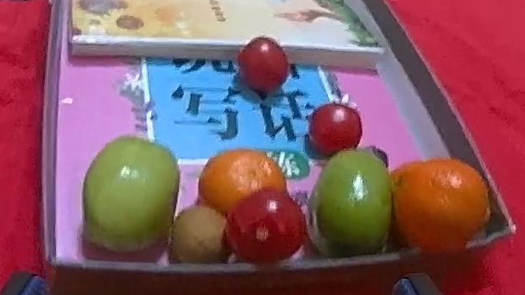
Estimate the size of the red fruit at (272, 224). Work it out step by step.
Actual size: about 3.1 cm
Edges: (227, 240), (302, 215)
Size in the image = sqrt((302 - 227)^2 + (240 - 215)^2) = 79 px
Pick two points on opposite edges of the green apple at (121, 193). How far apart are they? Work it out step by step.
Actual size: about 3.7 cm
Edges: (83, 187), (177, 202)
Size in the image = sqrt((177 - 83)^2 + (202 - 187)^2) = 95 px
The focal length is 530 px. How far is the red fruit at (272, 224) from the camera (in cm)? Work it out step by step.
Depth = focal length * actual size / size in the image = 530 * 3.1 / 79 = 20.8 cm
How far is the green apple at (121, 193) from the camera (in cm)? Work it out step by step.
Depth = focal length * actual size / size in the image = 530 * 3.7 / 95 = 20.6 cm
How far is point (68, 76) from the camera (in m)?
0.276
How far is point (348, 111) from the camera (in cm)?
27.5
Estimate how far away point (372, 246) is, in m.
0.216
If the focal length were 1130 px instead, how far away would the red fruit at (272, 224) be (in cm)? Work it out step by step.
Depth = focal length * actual size / size in the image = 1130 * 3.1 / 79 = 44.3 cm
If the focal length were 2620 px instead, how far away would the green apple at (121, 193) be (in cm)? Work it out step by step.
Depth = focal length * actual size / size in the image = 2620 * 3.7 / 95 = 102.0 cm
